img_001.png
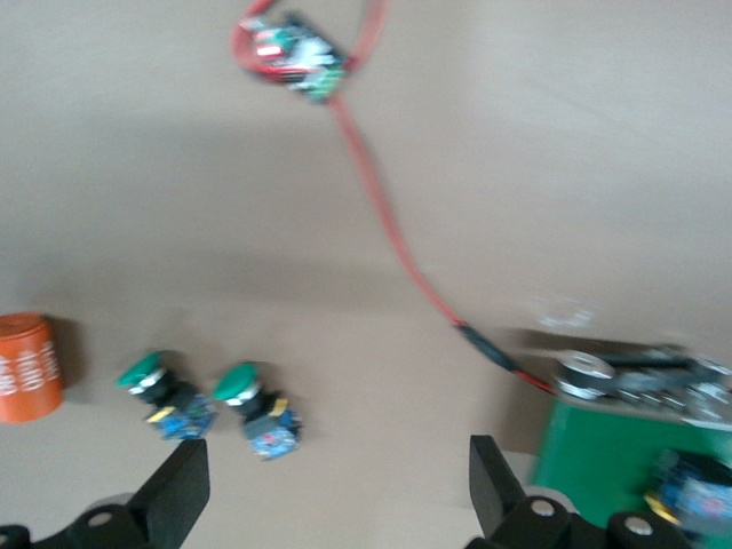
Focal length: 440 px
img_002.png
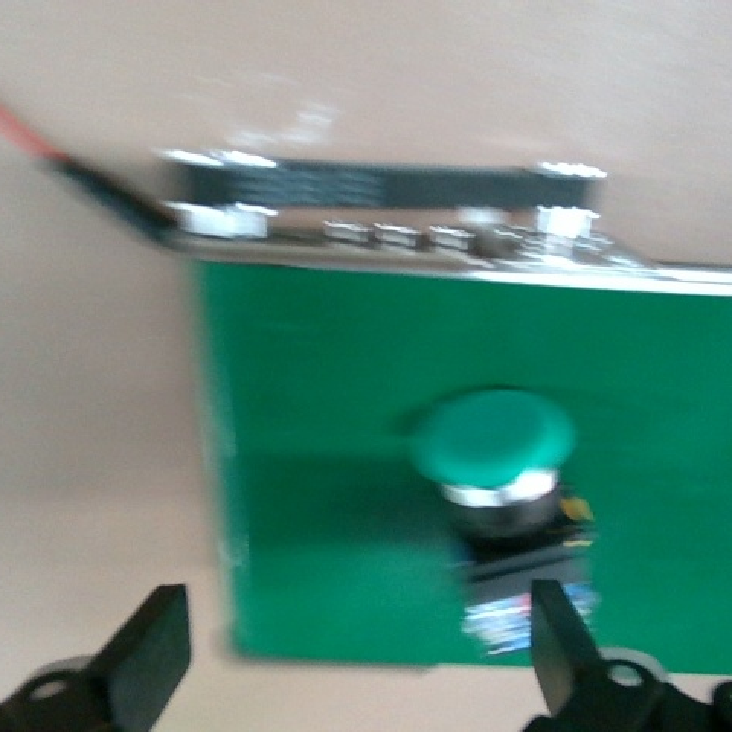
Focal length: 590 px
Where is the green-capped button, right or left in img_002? Right.
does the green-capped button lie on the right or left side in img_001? Left.
